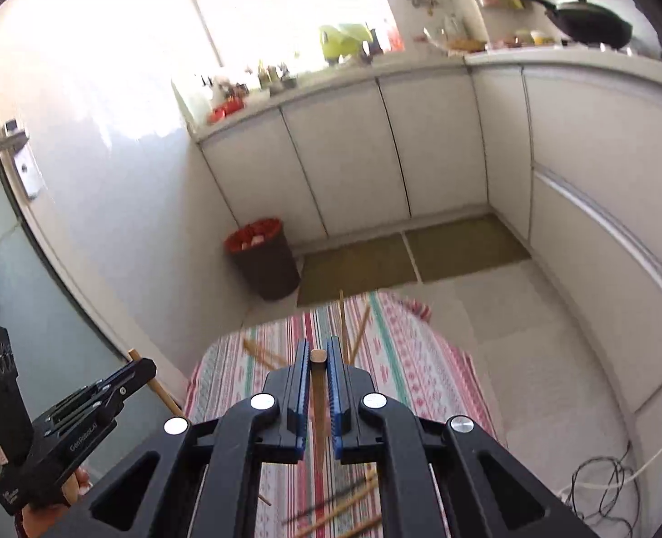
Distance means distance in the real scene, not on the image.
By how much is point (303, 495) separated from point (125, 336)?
1.533ft

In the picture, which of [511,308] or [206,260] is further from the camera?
[206,260]

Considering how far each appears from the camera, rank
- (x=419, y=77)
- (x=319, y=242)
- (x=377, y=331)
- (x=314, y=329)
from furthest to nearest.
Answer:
(x=319, y=242) > (x=419, y=77) > (x=314, y=329) > (x=377, y=331)

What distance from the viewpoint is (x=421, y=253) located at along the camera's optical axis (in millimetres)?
1173

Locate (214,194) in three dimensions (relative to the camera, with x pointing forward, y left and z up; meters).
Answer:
(1.152, 0.519, 0.340)

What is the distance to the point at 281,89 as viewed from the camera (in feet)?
3.978

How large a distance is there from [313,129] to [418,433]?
1153 millimetres

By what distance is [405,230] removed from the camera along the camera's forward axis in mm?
1328

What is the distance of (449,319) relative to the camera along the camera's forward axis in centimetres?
85.7

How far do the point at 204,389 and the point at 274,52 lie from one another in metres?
1.741

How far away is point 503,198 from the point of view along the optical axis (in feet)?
3.299

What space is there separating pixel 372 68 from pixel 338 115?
0.805 feet

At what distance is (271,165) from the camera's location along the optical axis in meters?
1.133

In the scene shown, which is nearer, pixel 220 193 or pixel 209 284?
pixel 209 284

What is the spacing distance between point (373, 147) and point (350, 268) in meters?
0.536

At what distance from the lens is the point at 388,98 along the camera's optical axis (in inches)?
37.24

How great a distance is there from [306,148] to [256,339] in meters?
0.802

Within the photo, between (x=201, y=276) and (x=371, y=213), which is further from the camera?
(x=371, y=213)

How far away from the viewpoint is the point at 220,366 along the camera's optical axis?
0.625 m

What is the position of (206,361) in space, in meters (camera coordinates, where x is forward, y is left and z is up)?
(0.651, 0.322, -0.239)

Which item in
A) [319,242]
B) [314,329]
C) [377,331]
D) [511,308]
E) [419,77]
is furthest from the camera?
[319,242]

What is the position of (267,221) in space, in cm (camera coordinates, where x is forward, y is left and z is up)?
(121.1, 27.9, 21.0)

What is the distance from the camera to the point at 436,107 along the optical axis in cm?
94.8
